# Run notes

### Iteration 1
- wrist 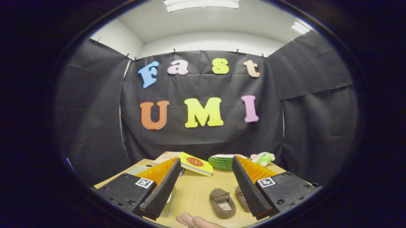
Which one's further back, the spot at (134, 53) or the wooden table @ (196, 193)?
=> spot at (134, 53)

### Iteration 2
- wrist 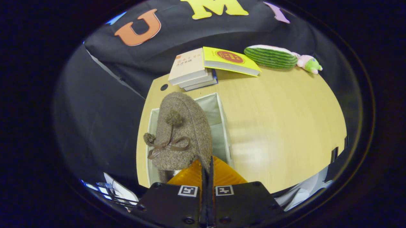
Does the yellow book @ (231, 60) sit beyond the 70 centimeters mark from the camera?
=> No
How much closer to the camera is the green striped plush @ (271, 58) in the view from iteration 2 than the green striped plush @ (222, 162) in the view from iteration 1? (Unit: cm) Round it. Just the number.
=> 29
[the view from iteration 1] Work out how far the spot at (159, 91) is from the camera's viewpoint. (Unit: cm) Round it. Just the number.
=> 98
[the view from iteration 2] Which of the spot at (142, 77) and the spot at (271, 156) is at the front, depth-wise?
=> spot at (271, 156)
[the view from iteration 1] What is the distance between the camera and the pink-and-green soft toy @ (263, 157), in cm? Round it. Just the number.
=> 60
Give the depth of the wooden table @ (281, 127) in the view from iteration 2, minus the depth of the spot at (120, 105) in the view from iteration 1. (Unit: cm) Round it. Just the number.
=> -58
